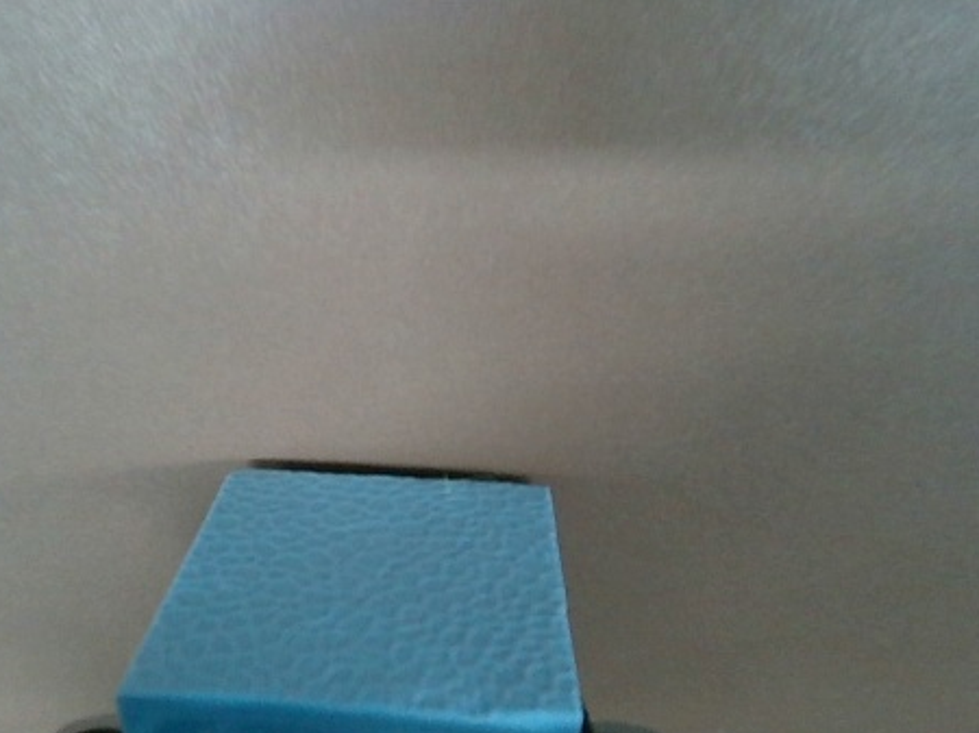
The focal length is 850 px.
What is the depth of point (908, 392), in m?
0.143
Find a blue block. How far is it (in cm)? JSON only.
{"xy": [351, 701], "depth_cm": 11.0}
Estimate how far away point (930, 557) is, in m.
0.155
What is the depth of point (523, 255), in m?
0.138
